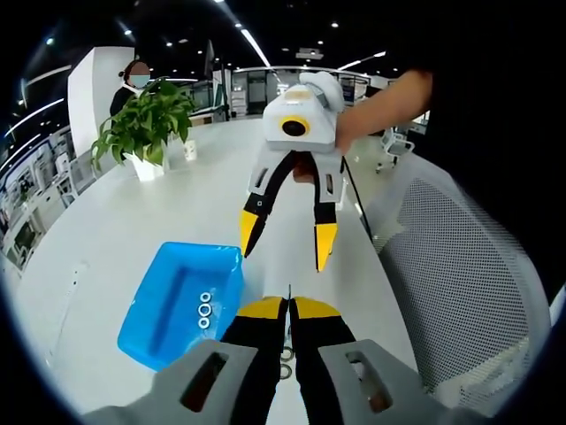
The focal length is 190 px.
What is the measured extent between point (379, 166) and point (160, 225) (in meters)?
3.011

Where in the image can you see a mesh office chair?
(460, 266)

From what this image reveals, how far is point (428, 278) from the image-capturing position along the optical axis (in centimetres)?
19.3

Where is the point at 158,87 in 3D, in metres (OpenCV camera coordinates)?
(-0.404, -0.399, 0.386)

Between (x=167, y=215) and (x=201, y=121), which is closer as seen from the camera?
(x=167, y=215)

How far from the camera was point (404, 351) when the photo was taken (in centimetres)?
14.1

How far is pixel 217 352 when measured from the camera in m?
0.050

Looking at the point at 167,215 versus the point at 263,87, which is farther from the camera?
the point at 263,87

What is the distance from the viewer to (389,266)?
277 mm

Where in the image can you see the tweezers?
[289,297]

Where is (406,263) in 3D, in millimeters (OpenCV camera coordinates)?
(190, 79, 243)

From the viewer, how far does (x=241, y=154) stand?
670 mm

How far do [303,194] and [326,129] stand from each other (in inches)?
10.41

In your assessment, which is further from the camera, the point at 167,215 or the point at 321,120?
the point at 167,215

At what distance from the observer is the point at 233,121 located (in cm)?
149.6

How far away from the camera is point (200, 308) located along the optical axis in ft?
0.640

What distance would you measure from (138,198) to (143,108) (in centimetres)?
27.0

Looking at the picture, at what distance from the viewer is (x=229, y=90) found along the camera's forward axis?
4.852 metres

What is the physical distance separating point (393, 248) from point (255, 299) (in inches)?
9.38
